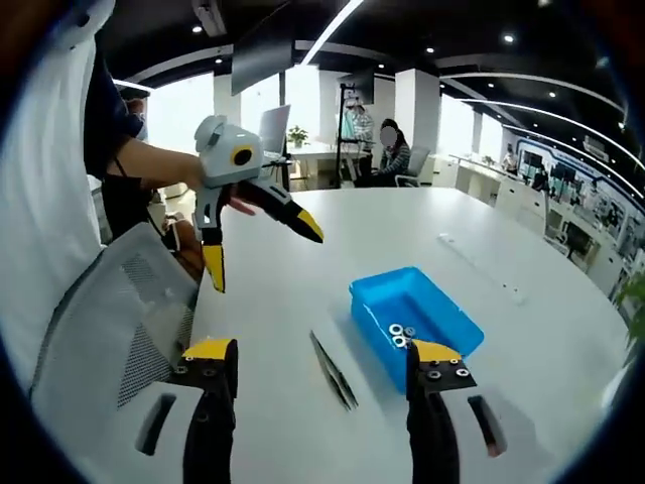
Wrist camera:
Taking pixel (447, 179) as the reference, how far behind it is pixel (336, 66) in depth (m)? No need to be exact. 0.4
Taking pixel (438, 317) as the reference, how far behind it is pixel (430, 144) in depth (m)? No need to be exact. 3.2
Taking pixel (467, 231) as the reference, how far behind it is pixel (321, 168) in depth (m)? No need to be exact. 2.2
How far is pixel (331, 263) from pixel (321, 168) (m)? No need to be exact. 2.6
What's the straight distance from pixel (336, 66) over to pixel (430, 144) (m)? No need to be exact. 2.5
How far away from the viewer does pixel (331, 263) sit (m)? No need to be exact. 0.4
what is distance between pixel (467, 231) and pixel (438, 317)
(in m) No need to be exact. 0.4
